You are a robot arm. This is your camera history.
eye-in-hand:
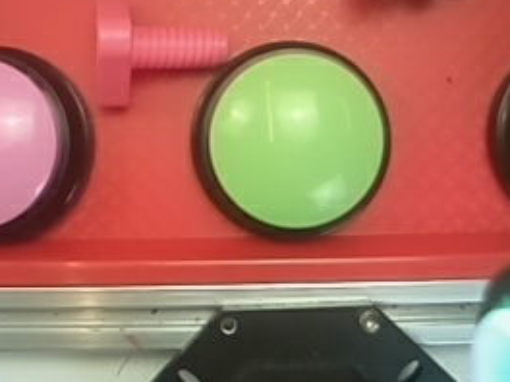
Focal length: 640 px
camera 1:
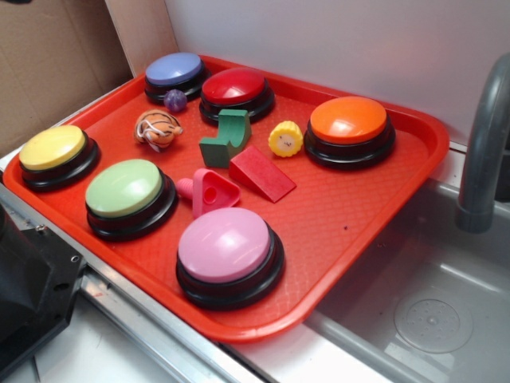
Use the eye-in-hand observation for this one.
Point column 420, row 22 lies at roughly 288 millimetres from the camera.
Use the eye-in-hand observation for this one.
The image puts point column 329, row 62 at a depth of 255 millimetres.
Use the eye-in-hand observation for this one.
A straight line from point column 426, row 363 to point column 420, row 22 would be 150 millimetres long.
